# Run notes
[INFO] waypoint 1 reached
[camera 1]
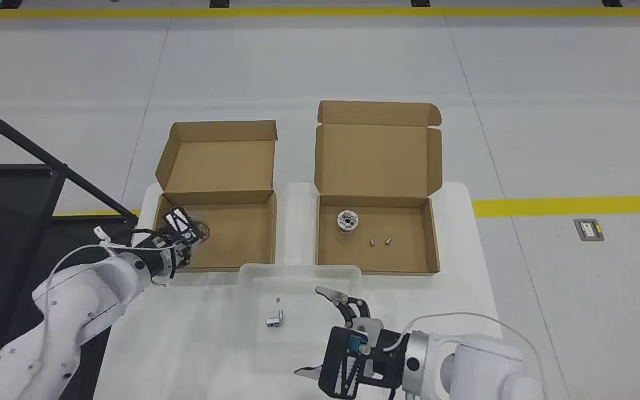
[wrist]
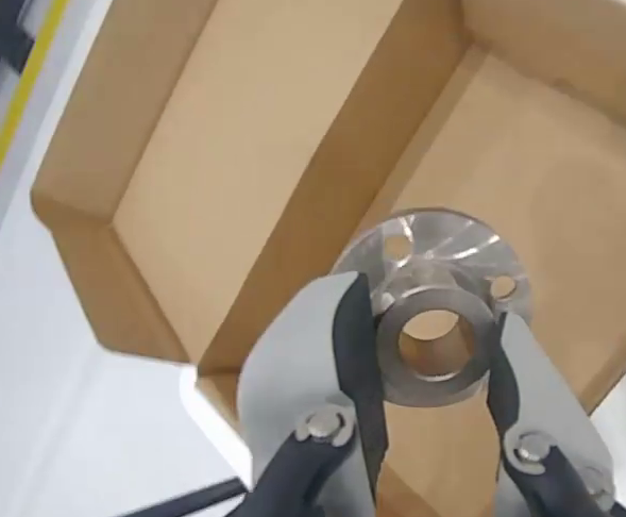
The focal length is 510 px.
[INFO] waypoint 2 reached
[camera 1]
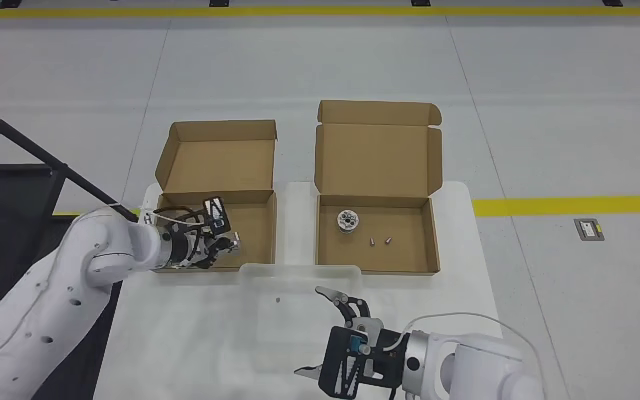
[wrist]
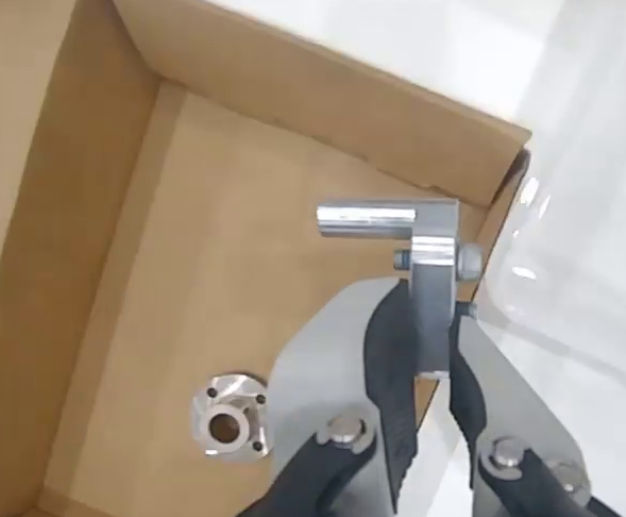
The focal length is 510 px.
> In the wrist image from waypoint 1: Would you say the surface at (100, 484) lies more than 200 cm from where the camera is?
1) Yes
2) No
2)
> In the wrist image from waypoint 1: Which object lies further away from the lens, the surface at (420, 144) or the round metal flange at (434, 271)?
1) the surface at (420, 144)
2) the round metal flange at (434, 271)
1)
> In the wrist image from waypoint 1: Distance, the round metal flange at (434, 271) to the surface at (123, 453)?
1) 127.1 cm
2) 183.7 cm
1)
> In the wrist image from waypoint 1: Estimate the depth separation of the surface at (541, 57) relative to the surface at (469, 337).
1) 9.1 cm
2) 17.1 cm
2)
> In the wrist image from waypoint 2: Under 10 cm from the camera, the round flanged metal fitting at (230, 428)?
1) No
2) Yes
1)
